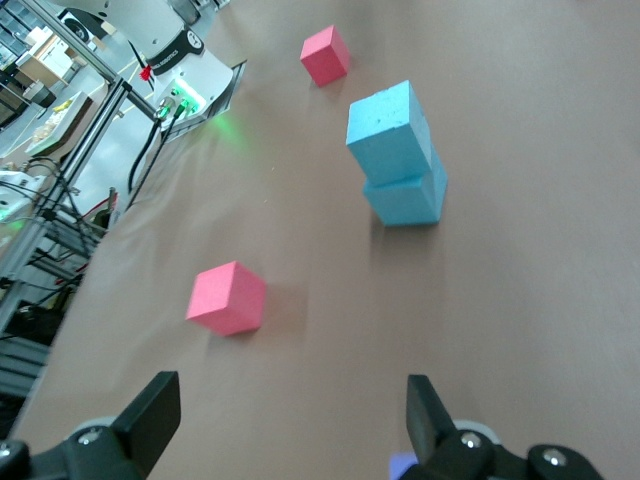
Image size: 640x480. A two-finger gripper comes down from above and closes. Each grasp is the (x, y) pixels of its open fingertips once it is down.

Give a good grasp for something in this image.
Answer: [[353, 171], [429, 104]]

